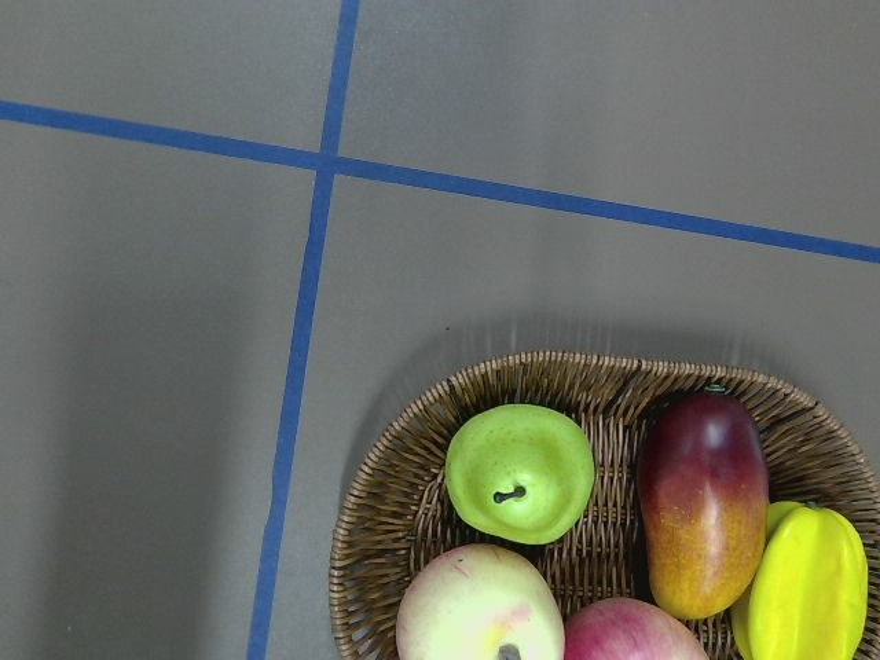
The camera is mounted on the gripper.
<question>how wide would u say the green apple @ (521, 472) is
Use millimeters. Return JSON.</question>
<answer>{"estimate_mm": 73}</answer>
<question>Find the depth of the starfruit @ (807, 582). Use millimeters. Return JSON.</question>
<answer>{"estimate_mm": 328}</answer>
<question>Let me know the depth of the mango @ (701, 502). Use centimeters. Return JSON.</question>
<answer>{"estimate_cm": 32.3}</answer>
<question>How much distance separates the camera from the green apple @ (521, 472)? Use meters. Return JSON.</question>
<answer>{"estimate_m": 0.285}</answer>
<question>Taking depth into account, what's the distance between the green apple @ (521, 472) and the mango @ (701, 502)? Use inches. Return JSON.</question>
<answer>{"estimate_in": 4.2}</answer>
